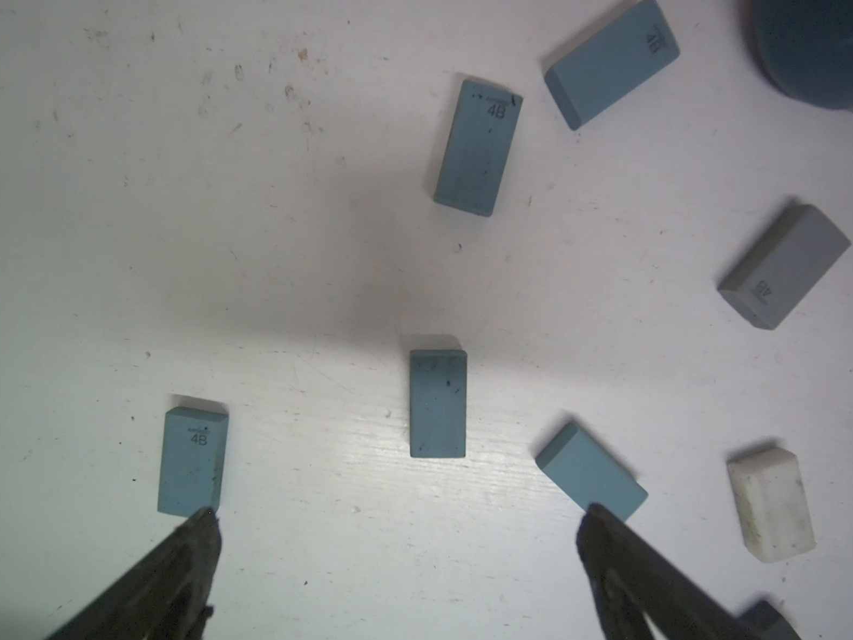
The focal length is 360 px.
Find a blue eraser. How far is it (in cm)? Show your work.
Location: (478, 147)
Opposite edges: (448, 139), (508, 155)
Size in pixels = sqrt((508 - 448)**2 + (155 - 139)**2) = 62 px
Real size ~ 2.4 cm
Depth = focal length * real size / size in pixels = 360 * 2.4 / 62 = 13.9 cm
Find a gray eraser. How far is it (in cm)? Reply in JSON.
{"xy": [783, 265], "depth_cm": 14.9}
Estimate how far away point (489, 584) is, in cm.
17.8
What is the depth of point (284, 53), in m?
0.148
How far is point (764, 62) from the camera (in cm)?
14.3
